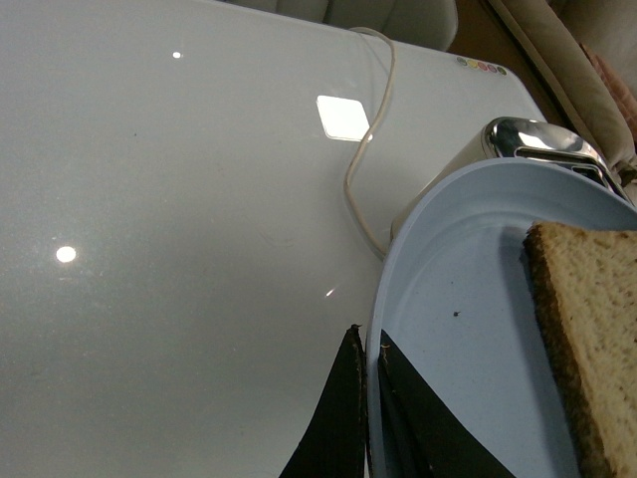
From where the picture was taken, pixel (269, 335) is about 14in away.
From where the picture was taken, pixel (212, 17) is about 22in away.
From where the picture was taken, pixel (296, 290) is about 15in away.
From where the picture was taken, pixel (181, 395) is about 12in away.
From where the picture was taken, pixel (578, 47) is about 49in away.
